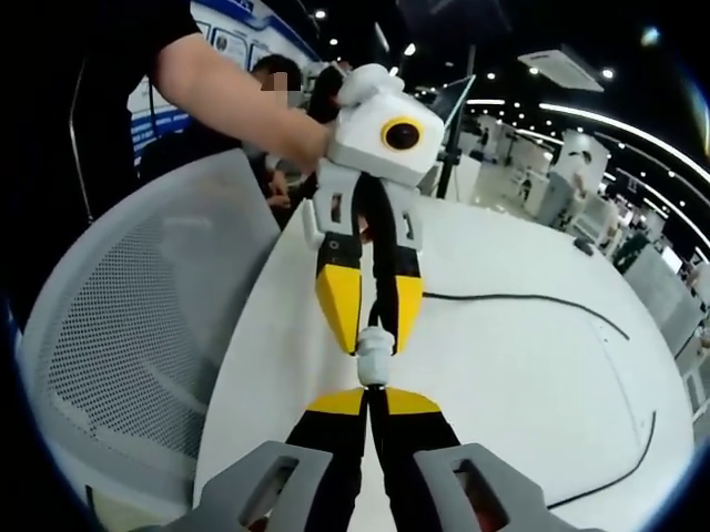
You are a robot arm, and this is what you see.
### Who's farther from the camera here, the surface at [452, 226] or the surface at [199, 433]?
The surface at [452, 226]

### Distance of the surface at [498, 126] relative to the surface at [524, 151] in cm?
Approx. 87.3 centimetres

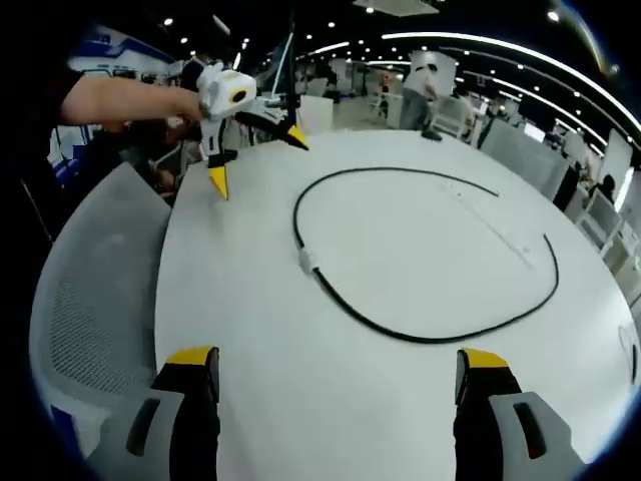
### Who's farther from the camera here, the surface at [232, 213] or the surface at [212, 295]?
The surface at [232, 213]

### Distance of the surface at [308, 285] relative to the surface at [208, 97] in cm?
Approx. 25.5 centimetres

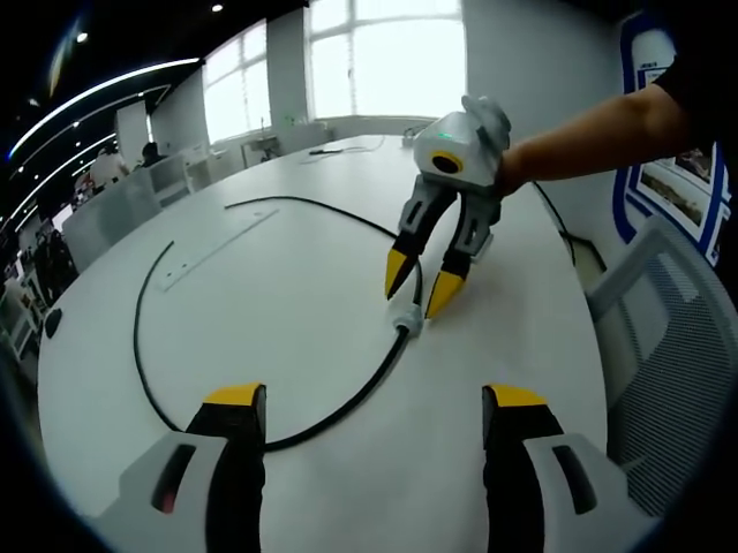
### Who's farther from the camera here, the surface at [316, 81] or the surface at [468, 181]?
The surface at [316, 81]

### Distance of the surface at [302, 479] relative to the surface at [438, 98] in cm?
Approx. 255.6 centimetres

